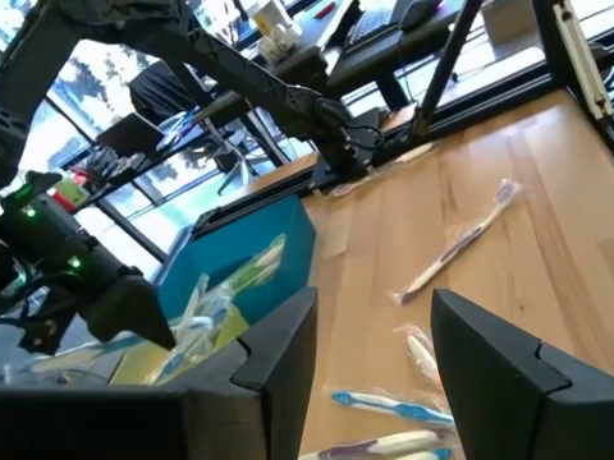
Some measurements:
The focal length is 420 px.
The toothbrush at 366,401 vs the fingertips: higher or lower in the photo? lower
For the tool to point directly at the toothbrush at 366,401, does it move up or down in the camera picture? down
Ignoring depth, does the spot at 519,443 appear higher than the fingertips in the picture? no
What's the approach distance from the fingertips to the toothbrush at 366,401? 20.8 cm
